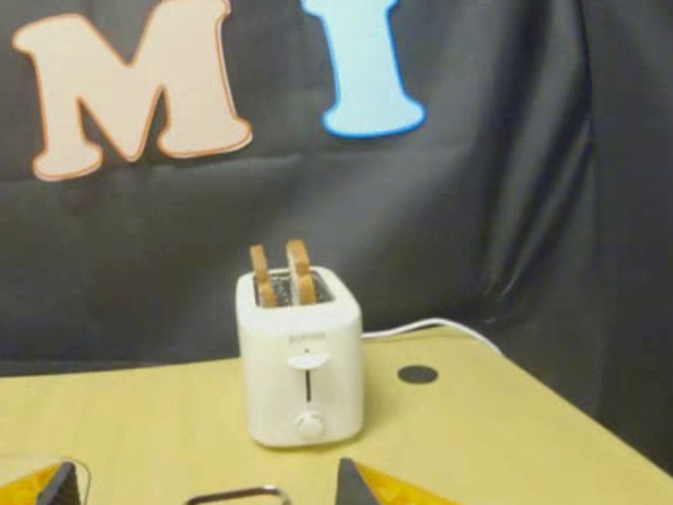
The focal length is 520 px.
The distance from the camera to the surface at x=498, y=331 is 887 millimeters.
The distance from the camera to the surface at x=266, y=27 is 768 millimeters.
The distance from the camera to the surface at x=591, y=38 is 829 millimeters.
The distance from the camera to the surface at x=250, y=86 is 775 millimeters.
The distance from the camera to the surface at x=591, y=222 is 890 millimeters.
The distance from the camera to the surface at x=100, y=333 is 781 millimeters.
